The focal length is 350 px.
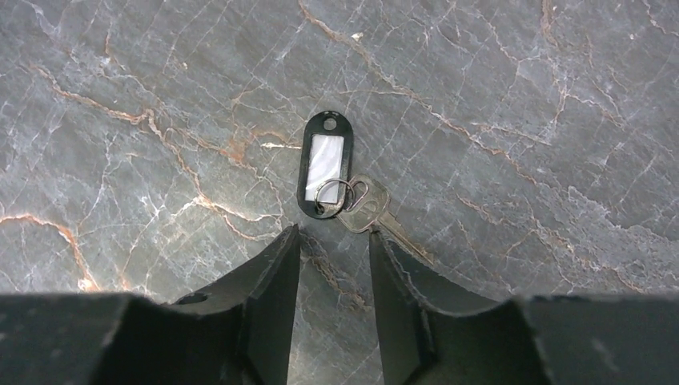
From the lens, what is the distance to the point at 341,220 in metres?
0.154

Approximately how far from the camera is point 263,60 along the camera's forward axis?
161mm

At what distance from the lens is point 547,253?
150mm

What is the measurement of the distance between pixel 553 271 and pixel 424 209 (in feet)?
0.202

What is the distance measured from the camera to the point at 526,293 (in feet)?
0.490

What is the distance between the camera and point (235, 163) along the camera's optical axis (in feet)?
0.519

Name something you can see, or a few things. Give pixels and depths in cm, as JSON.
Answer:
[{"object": "key", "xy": [371, 212], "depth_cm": 15.4}, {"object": "black tag", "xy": [323, 160], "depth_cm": 15.6}]

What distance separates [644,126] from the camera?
0.497 feet

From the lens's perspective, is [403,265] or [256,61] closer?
[403,265]

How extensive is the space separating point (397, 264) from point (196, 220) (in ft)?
0.330

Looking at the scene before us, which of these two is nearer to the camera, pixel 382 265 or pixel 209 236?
pixel 382 265

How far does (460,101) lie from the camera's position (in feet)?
0.511

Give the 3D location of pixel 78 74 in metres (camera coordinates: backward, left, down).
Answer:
(-0.164, 0.124, -0.057)

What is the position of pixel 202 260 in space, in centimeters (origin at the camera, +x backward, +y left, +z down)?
(-15.6, 6.1, 3.0)

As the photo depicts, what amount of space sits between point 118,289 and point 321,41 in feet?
0.483

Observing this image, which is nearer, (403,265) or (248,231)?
(403,265)

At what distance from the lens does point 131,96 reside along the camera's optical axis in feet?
0.532

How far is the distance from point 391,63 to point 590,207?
0.355 feet
